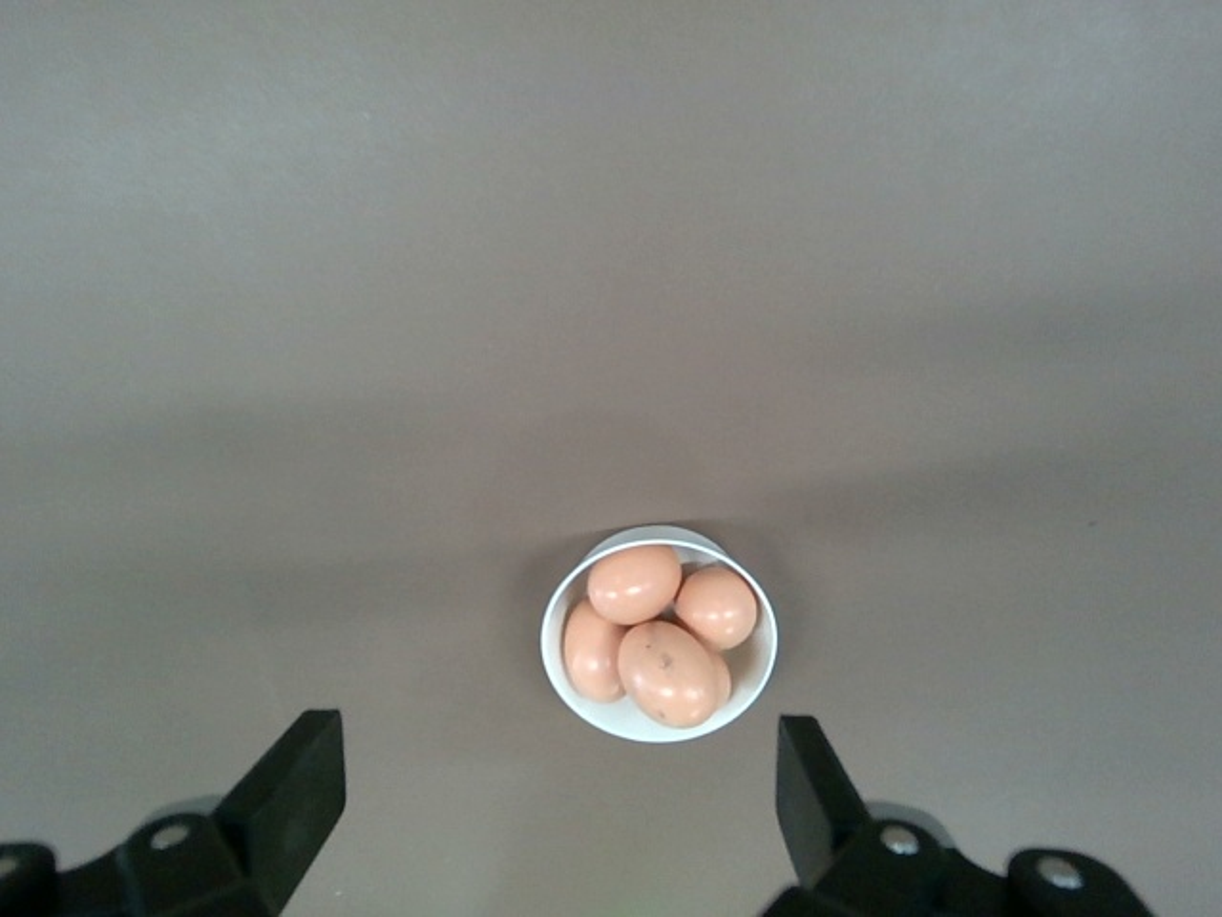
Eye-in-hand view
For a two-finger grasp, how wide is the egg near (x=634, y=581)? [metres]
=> My estimate is 0.049 metres.
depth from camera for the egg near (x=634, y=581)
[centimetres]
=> About 36.6 centimetres from the camera.
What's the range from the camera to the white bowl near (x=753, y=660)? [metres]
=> Roughly 0.394 metres from the viewpoint.
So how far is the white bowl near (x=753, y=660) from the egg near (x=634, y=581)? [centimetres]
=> Approximately 8.4 centimetres.
